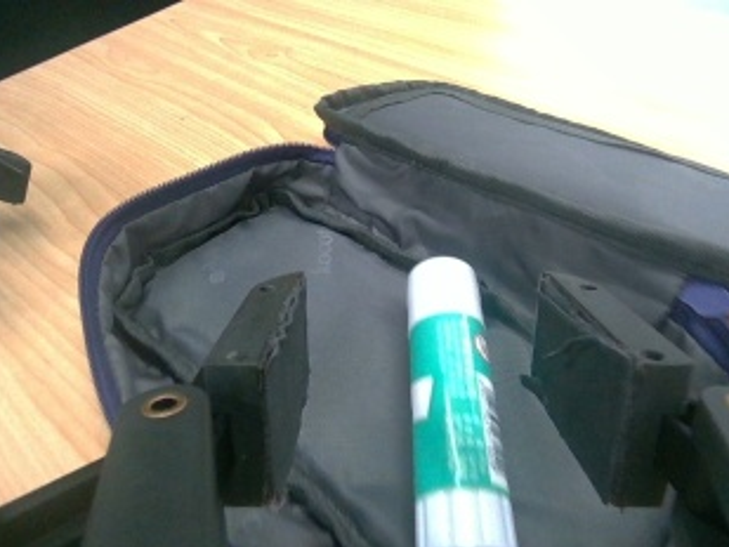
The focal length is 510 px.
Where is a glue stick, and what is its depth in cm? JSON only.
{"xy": [454, 399], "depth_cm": 14.4}
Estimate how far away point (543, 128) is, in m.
0.257
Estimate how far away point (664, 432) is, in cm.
7.1
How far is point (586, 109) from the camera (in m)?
0.289
